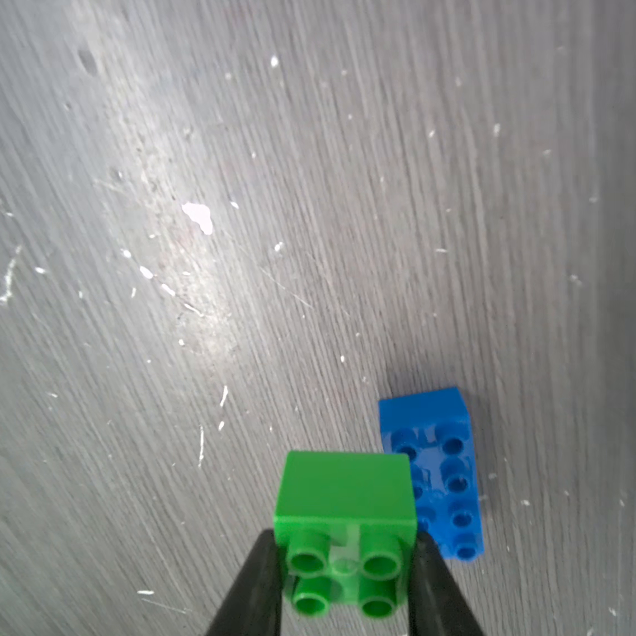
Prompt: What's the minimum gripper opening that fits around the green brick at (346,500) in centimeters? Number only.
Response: 3.2

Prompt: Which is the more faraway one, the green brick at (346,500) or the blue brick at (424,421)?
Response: blue brick

